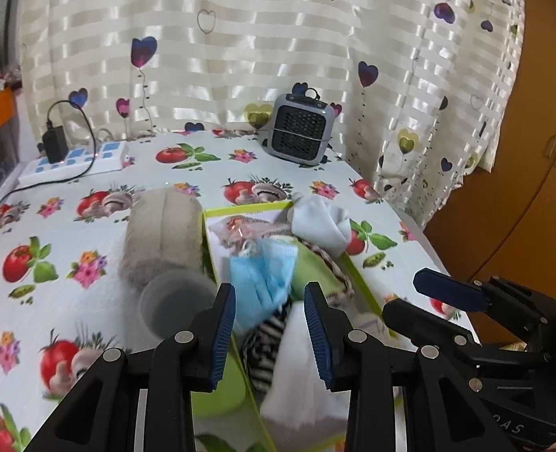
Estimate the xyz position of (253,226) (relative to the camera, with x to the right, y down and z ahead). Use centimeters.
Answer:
(-2.9, 0.1, 28.5)

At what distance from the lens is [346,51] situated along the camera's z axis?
1.550ft

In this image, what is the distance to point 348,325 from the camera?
0.282 ft

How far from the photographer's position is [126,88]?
0.382 meters

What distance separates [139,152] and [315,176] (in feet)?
1.181

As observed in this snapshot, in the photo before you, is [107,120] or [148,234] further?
[107,120]

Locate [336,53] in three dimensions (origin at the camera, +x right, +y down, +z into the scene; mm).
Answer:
(144, -407, 468)

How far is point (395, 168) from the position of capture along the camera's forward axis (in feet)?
2.146

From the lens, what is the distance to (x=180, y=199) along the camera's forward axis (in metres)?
0.258

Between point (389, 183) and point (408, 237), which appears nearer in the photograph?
point (408, 237)

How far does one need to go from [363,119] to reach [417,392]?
624 mm

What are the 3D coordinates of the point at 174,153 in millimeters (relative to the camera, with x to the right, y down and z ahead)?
(-206, -144, 446)

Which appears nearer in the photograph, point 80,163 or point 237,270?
point 237,270

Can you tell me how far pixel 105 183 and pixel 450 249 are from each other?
1158 mm

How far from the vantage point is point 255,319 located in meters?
0.190

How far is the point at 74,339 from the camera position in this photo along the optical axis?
0.548 ft

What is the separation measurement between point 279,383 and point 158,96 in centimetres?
52.9

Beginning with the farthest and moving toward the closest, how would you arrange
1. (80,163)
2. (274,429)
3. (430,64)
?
(430,64), (80,163), (274,429)

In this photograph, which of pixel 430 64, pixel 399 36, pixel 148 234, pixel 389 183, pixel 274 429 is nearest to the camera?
pixel 274 429

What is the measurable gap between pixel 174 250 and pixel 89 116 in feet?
1.458

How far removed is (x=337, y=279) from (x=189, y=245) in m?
0.148

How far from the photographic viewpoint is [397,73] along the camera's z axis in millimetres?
427

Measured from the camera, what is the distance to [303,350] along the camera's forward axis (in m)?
0.163
